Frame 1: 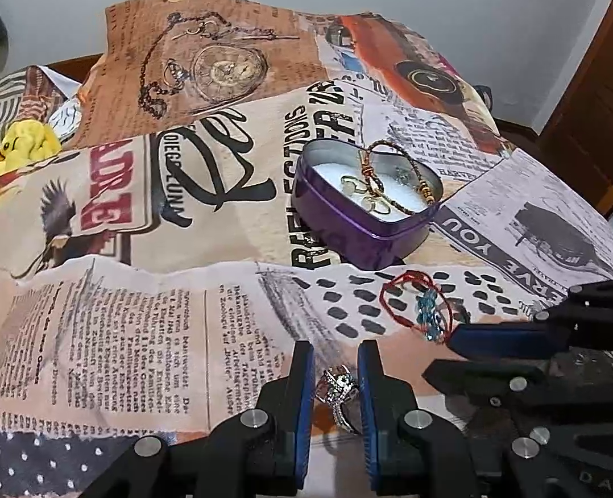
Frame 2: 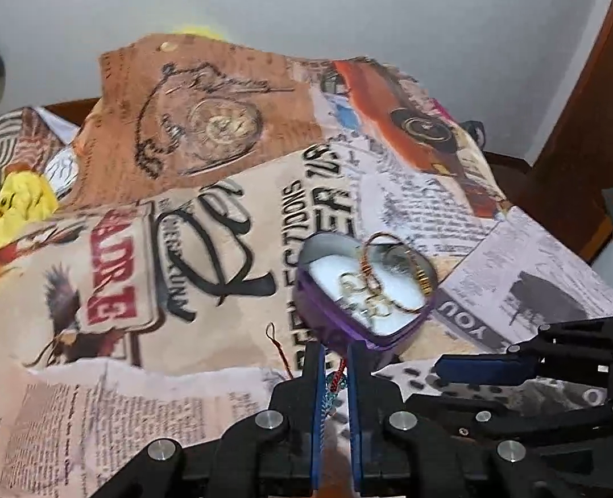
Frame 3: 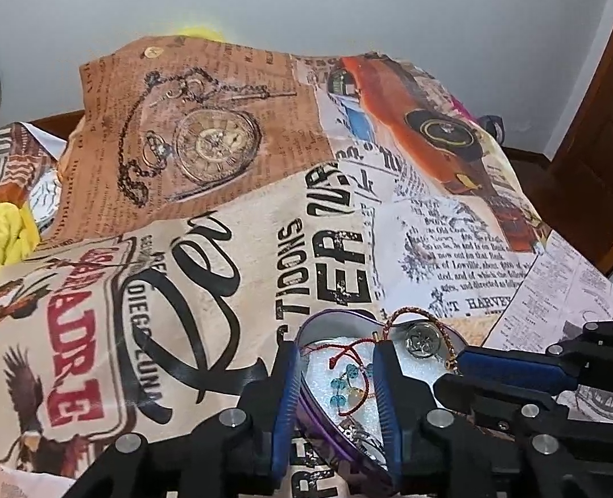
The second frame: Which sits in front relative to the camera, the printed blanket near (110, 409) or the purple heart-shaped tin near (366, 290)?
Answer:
The printed blanket
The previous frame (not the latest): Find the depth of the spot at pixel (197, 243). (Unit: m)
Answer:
0.277 m
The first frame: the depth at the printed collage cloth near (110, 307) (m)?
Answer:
0.155 m
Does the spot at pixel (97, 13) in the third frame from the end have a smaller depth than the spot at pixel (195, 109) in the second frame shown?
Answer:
No
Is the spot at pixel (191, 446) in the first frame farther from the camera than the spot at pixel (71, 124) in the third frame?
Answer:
No
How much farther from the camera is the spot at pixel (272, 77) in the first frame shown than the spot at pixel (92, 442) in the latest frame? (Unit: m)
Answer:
0.359 m
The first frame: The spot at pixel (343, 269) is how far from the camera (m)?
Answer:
0.198 m
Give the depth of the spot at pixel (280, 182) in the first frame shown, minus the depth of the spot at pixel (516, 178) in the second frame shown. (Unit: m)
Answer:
-1.677 m
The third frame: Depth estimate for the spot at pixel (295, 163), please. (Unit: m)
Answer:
0.430 m
